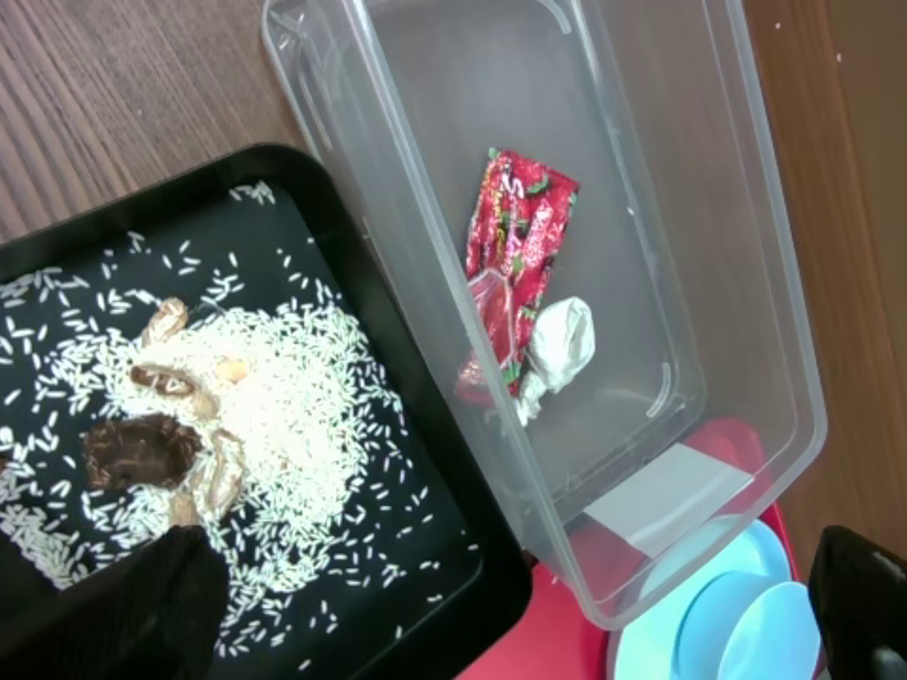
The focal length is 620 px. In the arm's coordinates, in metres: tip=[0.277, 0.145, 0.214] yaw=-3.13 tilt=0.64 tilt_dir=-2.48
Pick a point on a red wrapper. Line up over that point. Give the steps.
Red wrapper: at (528, 191)
Where the gripper would land: (274, 375)
Offset right in the image ≈ 0.129 m
Offset up in the image ≈ 0.095 m
Image right, in the arm's axes = (cos(yaw), sin(yaw)) = (cos(-3.13), sin(-3.13)) = (-1.000, -0.012)
Image up, in the arm's axes = (-sin(yaw), cos(yaw)) = (0.012, -1.000)
Move = offset right × image right + offset up × image up = 0.129 × (-1.000, -0.012) + 0.095 × (0.012, -1.000) = (-0.128, -0.097) m
Target = tip + move = (0.277, 0.145) + (-0.128, -0.097) = (0.149, 0.048) m
Length of the move = √((-0.128)² + (-0.097)²) = 0.161 m
Lined up to begin with (within 0.02 m)? 0.161 ≥ 0.02, so no
